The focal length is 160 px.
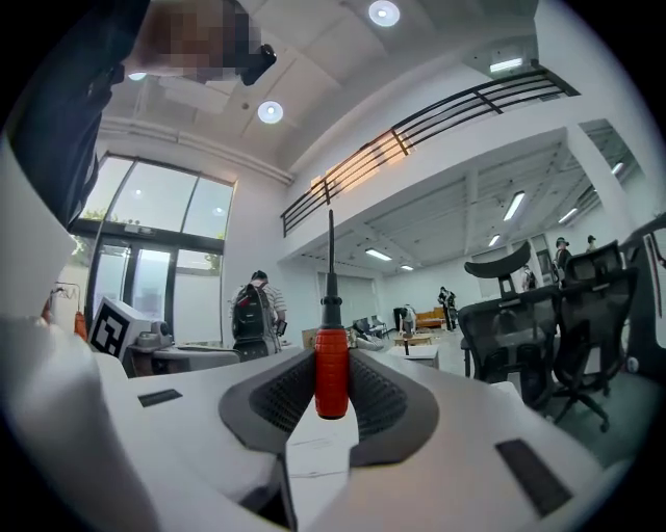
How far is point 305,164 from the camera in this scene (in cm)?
367.5

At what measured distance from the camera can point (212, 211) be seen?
2849mm

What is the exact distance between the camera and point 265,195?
365.1 centimetres

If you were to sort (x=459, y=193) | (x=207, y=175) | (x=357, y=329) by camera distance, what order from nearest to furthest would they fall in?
(x=459, y=193)
(x=207, y=175)
(x=357, y=329)

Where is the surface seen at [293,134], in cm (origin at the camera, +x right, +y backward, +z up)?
(-111.5, -353.1, 379.8)

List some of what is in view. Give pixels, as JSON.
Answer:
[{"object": "dark metal shaft", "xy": [331, 258]}]

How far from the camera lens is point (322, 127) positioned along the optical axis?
298.7 centimetres

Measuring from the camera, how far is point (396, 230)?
3.215 metres

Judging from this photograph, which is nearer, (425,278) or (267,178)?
(267,178)

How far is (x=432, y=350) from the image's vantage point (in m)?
1.462

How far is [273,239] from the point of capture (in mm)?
3581

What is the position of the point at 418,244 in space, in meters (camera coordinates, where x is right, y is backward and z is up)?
(2.382, -4.051, 0.696)

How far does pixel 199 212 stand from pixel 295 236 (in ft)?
7.182

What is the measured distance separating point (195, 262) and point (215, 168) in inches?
87.50

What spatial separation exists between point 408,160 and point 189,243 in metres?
3.896

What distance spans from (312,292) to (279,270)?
1089mm

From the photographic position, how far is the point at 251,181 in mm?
3397

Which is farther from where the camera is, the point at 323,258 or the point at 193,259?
the point at 323,258
